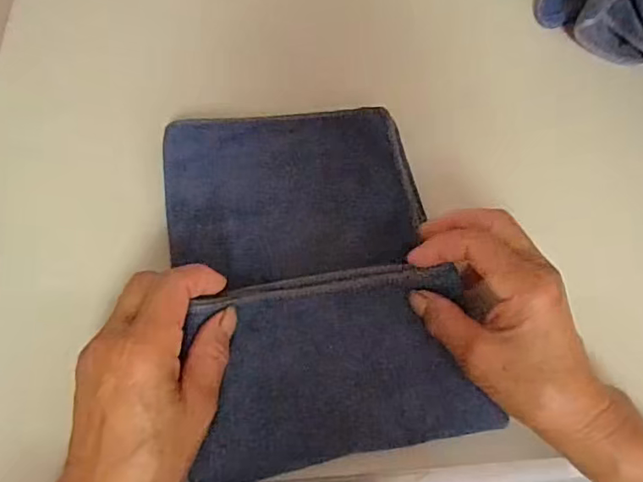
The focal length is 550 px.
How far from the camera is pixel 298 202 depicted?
38.0 cm

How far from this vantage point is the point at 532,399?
0.937 ft

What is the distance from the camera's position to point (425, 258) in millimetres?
325

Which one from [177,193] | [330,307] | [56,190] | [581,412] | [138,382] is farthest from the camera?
[56,190]

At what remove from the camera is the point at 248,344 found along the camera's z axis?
1.030ft

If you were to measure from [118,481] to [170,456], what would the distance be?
0.024 m

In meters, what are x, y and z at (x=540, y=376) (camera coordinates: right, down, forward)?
(0.111, 0.069, 0.283)

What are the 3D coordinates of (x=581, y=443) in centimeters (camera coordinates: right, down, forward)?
(13.2, 10.2, 28.2)

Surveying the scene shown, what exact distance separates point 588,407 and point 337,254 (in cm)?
16.6

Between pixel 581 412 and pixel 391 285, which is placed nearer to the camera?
pixel 581 412

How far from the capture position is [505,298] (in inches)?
11.41

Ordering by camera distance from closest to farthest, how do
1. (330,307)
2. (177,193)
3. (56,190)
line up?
1. (330,307)
2. (177,193)
3. (56,190)

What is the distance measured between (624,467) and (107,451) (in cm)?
25.1

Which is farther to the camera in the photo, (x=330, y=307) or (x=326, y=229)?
(x=326, y=229)

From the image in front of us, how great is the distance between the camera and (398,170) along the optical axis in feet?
1.259

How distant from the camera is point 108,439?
0.825 ft

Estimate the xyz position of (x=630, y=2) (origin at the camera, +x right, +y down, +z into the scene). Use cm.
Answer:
(26.5, -20.4, 47.7)

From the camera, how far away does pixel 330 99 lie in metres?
0.843

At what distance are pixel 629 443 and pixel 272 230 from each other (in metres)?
0.233

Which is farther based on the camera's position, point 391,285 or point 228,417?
point 391,285

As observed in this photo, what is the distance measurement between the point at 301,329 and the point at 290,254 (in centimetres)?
5.6

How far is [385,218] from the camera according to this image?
0.373 meters
